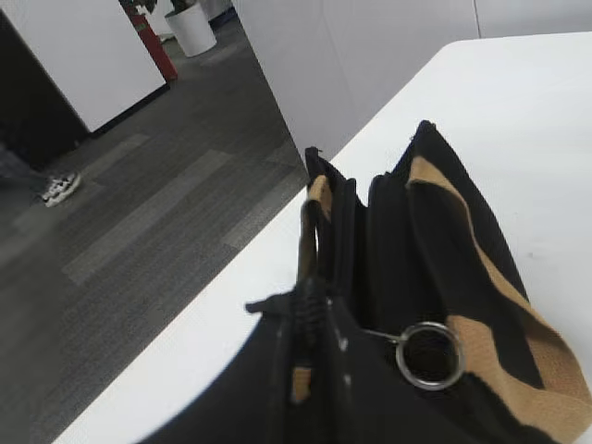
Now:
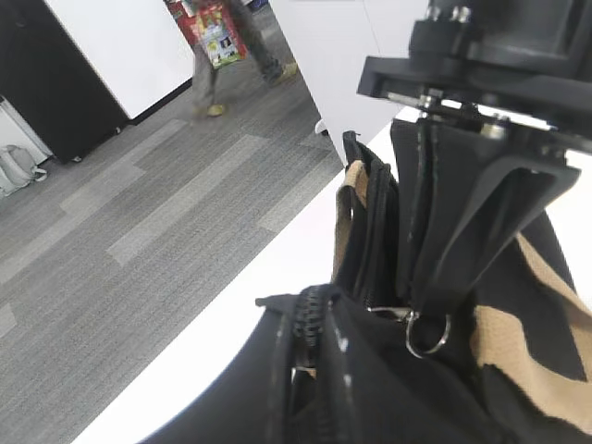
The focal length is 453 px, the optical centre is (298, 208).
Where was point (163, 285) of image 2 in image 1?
[122, 305]
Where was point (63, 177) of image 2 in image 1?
[17, 192]
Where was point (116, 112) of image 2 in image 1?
[74, 125]
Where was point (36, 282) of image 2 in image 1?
out of view
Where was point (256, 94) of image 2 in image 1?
[221, 110]
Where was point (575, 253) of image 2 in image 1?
[534, 268]
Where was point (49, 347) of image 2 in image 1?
out of view
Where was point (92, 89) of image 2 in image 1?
[50, 102]
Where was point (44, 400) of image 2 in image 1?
out of view
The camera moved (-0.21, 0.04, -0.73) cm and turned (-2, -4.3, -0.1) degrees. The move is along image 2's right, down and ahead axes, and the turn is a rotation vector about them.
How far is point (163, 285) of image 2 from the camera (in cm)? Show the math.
In image 1: (122, 305)
Lens distortion: small
Without the rotation = (122, 305) rotated by (2, 4.3, 0.1) degrees = (161, 286)
Parallax in x = 161 - 163 = -2 px, too small to triangulate
Depth by eye ~ 167.6 cm
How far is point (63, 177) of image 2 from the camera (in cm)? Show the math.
In image 1: (17, 192)
Lens distortion: small
Without the rotation = (17, 192) rotated by (2, 4.3, 0.1) degrees = (62, 177)
Parallax in x = 62 - 63 = -1 px, too small to triangulate
Depth by eye ~ 310.6 cm
